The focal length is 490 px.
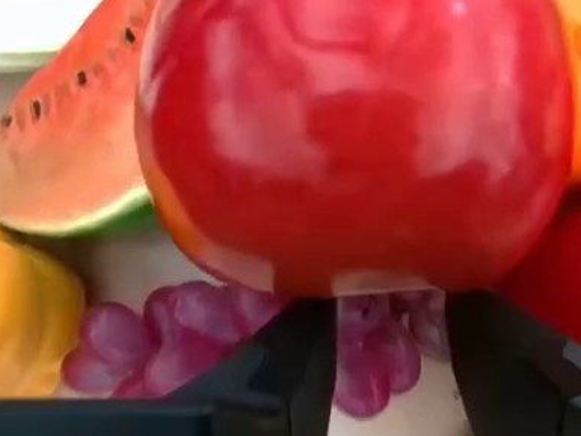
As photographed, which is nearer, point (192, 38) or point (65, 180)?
point (192, 38)

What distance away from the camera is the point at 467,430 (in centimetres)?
16.1

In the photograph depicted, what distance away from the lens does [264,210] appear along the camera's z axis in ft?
0.238

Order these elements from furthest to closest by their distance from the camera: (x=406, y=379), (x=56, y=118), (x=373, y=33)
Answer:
1. (x=56, y=118)
2. (x=406, y=379)
3. (x=373, y=33)

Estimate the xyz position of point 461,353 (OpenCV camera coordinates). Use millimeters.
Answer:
(33, 27, 93)

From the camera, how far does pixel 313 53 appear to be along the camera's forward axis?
0.209ft

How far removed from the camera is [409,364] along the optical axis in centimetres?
13.2

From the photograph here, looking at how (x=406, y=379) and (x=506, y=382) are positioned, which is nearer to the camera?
(x=506, y=382)

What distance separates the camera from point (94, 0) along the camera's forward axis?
16.9 centimetres

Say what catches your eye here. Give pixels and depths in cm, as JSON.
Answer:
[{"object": "red apple", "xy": [355, 112], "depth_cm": 6.4}]

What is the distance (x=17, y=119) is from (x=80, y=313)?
0.064 m

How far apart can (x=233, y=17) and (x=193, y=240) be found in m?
0.035

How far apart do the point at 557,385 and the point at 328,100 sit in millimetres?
47

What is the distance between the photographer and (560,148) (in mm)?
71

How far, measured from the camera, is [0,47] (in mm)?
169

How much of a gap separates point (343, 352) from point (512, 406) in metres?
0.060

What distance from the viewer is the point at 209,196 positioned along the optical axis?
75mm

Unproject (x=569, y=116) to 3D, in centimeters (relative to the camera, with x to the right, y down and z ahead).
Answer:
(4.4, -1.6, 7.2)
